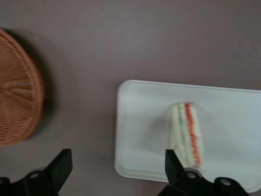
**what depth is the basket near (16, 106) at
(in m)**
0.404 m

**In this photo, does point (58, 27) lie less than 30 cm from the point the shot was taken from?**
No

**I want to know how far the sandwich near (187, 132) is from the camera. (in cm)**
33.0 cm

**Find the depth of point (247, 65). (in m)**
0.336 m

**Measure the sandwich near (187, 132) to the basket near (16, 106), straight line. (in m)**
0.423 m

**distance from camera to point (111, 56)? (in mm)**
361 mm

